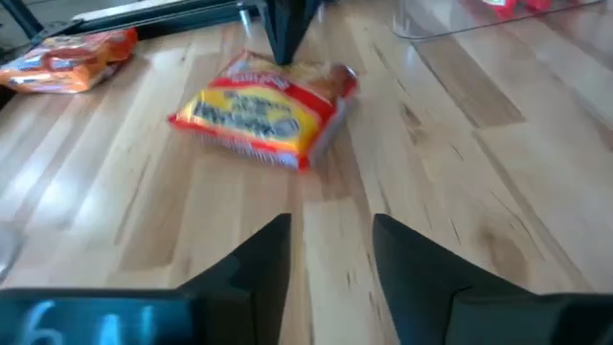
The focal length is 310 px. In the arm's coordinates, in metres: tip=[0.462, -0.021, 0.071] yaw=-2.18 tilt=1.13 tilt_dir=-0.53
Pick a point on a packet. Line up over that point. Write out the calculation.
Packet: at (266, 110)
Going straight down, the gripper lands at: (354, 312)
Gap right in the image ≈ -0.047 m
Gap up in the image ≈ 0.134 m
Image right, in the arm's axes = (cos(yaw), sin(yaw)) = (cos(-2.18), sin(-2.18)) = (-0.572, -0.820)
Image up, in the arm's axes = (-sin(yaw), cos(yaw)) = (0.820, -0.572)
Move = gap right × image right + gap up × image up = -0.047 × (-0.572, -0.820) + 0.134 × (0.820, -0.572) = (0.137, -0.038) m
New position = tip + move = (0.462, -0.021) + (0.137, -0.038) = (0.599, -0.059) m
Length of the move = √(0.137² + (-0.038)²) = 0.142 m
Lined up before moving (within 0.02 m)? 0.142 ≥ 0.02, so no
